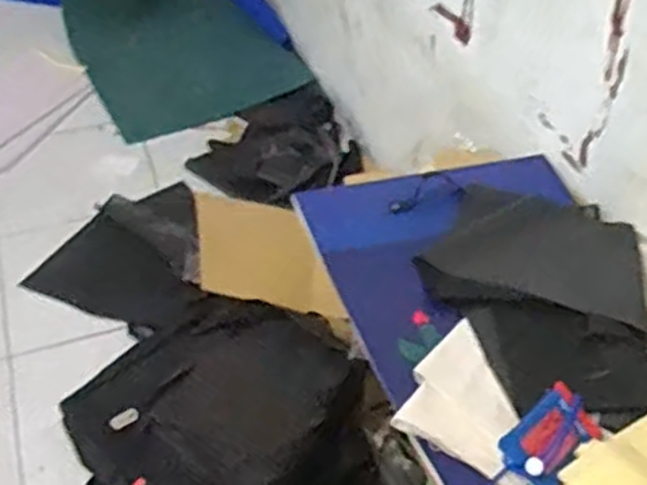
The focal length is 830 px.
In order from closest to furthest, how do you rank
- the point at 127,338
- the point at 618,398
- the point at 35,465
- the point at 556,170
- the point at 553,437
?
the point at 553,437 < the point at 618,398 < the point at 556,170 < the point at 35,465 < the point at 127,338

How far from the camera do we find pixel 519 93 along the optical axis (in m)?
1.369

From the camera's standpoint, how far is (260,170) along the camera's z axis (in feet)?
7.308

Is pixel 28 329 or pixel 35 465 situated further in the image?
pixel 28 329

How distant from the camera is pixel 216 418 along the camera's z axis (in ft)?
5.314

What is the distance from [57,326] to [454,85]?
1002 mm

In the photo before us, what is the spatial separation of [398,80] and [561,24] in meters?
0.692

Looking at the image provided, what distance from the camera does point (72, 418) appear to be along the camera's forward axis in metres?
1.665

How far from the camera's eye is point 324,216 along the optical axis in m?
1.187

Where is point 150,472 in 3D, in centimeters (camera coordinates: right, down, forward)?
(-32.2, 43.0, 157.3)

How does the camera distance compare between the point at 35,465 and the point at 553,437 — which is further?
the point at 35,465

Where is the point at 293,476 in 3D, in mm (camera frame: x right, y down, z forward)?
(-56, 436, 1547)

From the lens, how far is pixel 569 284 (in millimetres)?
1085

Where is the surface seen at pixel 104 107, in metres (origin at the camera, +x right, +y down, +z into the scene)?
(-0.642, -0.398, 2.540)

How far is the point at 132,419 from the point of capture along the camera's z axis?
1625mm

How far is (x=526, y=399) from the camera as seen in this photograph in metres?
0.928

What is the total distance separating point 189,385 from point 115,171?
31.07 inches

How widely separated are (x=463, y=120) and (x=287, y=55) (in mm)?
1166

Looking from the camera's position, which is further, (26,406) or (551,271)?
(26,406)

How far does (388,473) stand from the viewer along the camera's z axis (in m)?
1.491

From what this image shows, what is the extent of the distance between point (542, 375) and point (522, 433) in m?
0.129

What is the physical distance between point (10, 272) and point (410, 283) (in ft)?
4.062

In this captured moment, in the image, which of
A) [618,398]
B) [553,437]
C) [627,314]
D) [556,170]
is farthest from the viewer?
[556,170]
